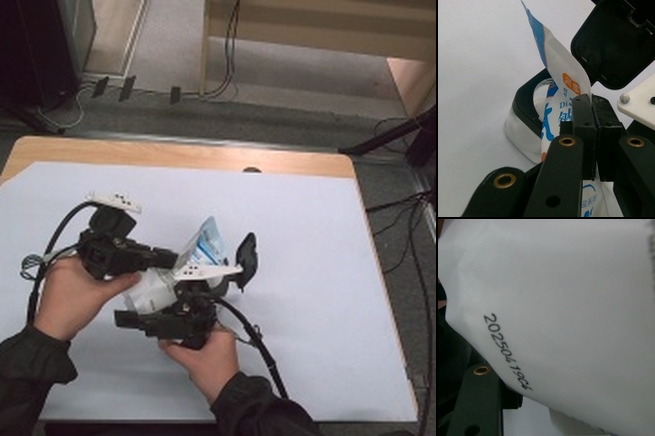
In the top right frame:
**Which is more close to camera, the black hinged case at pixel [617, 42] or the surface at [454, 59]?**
black hinged case at pixel [617, 42]

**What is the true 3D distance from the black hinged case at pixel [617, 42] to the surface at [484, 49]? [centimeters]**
19.1

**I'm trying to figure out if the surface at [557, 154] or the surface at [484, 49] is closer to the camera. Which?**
surface at [557, 154]

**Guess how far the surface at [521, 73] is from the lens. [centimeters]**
29.1

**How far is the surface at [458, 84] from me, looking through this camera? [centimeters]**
25.4

